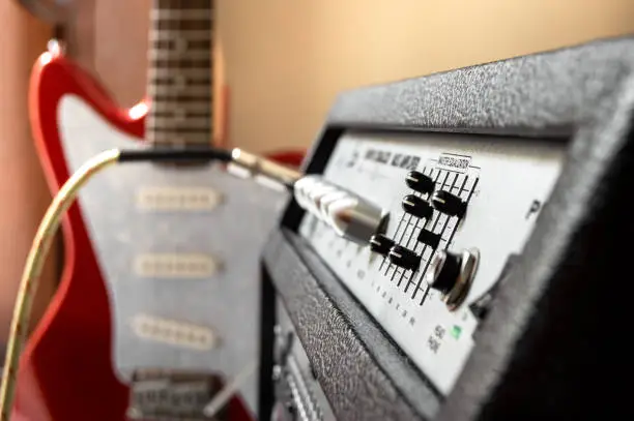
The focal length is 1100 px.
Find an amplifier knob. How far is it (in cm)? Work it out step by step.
Position in the image: (453, 275)
Edge pixels: (443, 299), (464, 250)
Size in the image = sqrt((464 - 443)^2 + (299 - 250)^2) = 53 px
True size: about 2.4 cm
Depth = focal length * true size / size in the image = 1100 * 2.4 / 53 = 49.8 cm
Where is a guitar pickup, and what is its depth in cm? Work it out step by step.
Position in the image: (177, 199)
Edge pixels: (137, 199), (221, 199)
Size in the image = 221 - 137 = 84 px
True size: about 7.1 cm
Depth = focal length * true size / size in the image = 1100 * 7.1 / 84 = 93.0 cm
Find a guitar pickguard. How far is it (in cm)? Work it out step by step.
Position in the image: (173, 253)
Edge pixels: (70, 95), (254, 412)
Size in the image = sqrt((254 - 70)^2 + (412 - 95)^2) = 367 px
True size: about 30.9 cm
Depth = focal length * true size / size in the image = 1100 * 30.9 / 367 = 92.6 cm
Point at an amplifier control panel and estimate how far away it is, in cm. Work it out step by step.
Position in the image: (434, 233)
Edge pixels: (391, 336), (476, 138)
Size in the image = sqrt((476 - 391)^2 + (336 - 138)^2) = 215 px
True size: about 10.2 cm
Depth = focal length * true size / size in the image = 1100 * 10.2 / 215 = 52.2 cm
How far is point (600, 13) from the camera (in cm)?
87.5
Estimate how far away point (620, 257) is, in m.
0.440
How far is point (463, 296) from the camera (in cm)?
49.4
